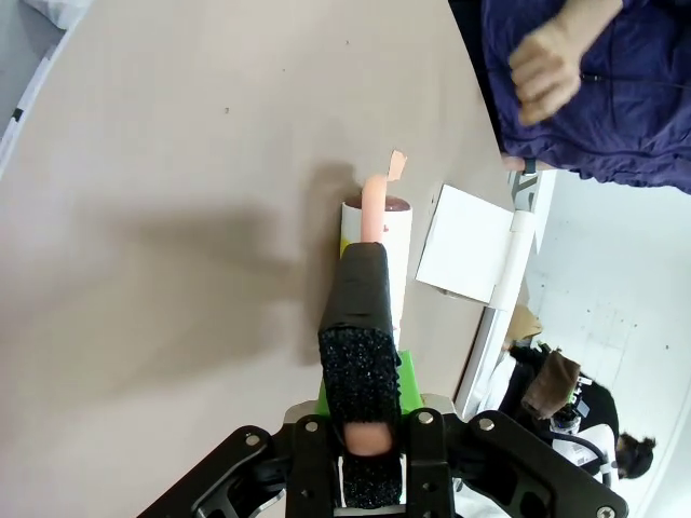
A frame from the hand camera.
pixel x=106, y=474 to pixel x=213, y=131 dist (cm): 16.3
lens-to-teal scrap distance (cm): Not visible.
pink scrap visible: Yes.
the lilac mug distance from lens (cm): Not in this picture.
